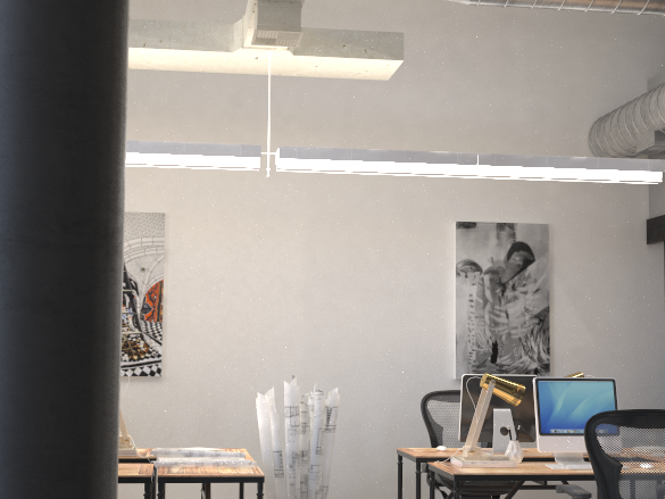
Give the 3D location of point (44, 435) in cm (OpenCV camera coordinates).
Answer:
(-79, 51, 274)

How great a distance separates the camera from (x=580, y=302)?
7.77 meters

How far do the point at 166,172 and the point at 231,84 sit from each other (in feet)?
2.68

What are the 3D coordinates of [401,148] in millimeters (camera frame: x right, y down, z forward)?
(522, -764, 7671)

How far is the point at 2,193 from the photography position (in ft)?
9.12

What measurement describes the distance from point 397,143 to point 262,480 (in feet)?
11.3

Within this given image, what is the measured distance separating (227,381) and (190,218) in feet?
4.00

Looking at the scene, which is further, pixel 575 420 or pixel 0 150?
pixel 575 420

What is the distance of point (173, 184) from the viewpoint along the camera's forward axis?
24.2 ft

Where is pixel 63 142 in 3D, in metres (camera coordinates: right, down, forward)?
(-0.76, -0.30, 2.83)

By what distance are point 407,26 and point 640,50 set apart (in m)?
1.87

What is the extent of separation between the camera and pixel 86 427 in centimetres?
282

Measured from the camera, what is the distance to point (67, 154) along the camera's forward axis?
2837 mm

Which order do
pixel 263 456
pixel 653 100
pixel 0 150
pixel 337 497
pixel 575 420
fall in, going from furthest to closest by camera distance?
pixel 337 497 > pixel 653 100 > pixel 263 456 > pixel 575 420 > pixel 0 150

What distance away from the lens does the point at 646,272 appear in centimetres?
788

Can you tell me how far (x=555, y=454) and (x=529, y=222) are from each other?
2453 mm

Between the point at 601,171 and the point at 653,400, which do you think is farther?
the point at 653,400

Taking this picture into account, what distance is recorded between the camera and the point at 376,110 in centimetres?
767

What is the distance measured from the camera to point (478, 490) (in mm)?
6531

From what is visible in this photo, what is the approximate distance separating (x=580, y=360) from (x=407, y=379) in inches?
53.2

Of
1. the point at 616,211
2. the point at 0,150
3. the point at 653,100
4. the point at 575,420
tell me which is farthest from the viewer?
the point at 616,211

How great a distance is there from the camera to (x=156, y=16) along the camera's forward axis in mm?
7478

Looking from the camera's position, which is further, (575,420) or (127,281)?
(127,281)
